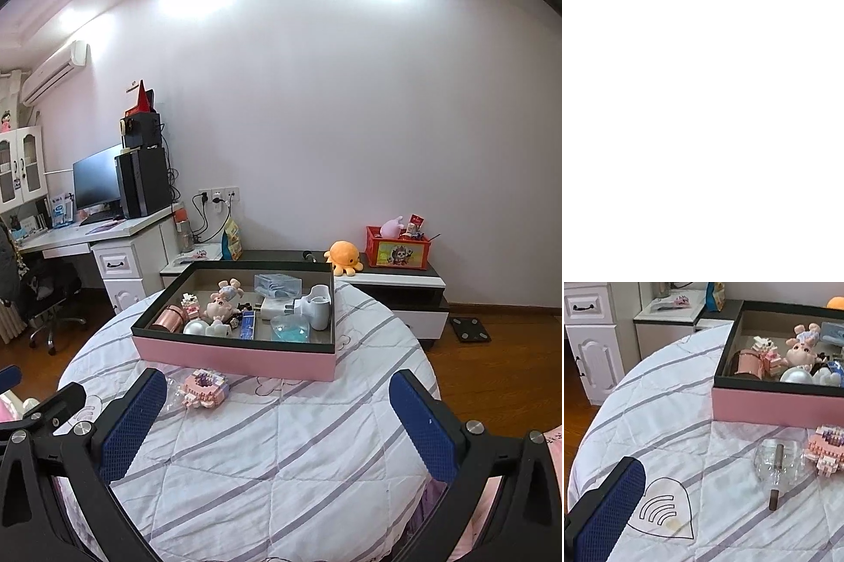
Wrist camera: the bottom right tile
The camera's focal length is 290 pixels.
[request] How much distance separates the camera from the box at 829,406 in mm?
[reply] 284 millimeters
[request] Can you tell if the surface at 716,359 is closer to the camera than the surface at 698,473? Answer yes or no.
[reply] no
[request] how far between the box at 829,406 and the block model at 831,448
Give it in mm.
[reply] 51 millimeters
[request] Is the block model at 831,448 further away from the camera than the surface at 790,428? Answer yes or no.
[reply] no
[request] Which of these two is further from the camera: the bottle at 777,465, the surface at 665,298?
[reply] the surface at 665,298
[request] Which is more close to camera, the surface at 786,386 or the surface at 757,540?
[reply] the surface at 757,540
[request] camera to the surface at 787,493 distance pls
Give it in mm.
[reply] 250 millimeters
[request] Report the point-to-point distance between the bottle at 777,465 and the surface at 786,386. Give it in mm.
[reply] 80 millimeters
